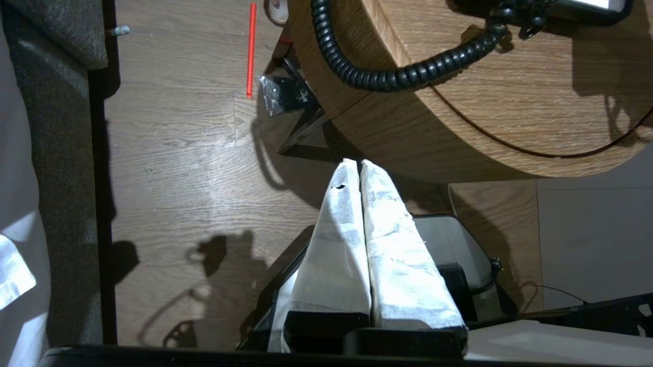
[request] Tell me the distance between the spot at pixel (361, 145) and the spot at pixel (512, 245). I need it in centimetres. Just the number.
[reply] 85.6
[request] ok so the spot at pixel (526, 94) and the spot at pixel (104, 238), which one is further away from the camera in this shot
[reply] spot at pixel (104, 238)
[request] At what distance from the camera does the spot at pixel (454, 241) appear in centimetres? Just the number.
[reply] 63.5
